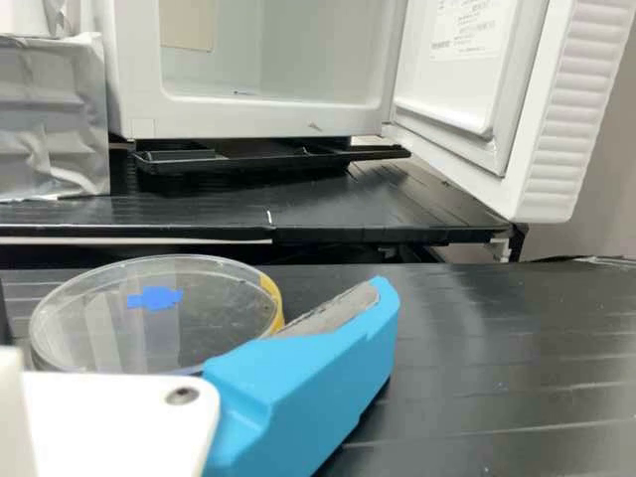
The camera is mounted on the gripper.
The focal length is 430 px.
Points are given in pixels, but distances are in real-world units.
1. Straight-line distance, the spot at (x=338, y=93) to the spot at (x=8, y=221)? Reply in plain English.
That's roughly 408 mm.
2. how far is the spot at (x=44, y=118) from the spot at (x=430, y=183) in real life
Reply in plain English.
About 346 mm.
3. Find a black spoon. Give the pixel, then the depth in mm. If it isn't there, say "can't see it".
can't see it
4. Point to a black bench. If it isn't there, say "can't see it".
(x=517, y=369)
